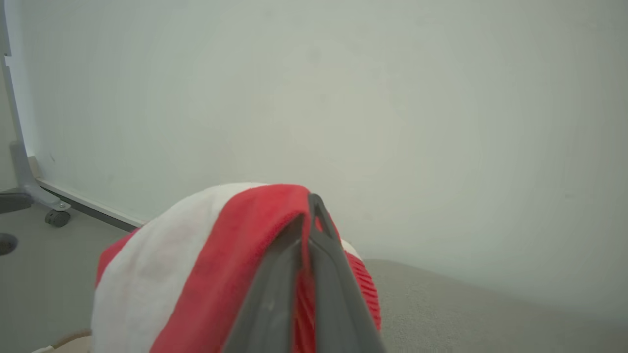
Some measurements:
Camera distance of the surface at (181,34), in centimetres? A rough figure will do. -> It's roughly 54 centimetres from the lens.
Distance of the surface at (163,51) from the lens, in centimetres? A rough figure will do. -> Estimated at 56 centimetres.
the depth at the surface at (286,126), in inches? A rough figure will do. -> That's 22 inches.
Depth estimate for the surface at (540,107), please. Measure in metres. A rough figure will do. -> 0.42 metres, roughly.
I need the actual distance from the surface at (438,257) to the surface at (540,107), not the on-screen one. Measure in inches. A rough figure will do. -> Around 15 inches.
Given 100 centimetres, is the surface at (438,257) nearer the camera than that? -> yes
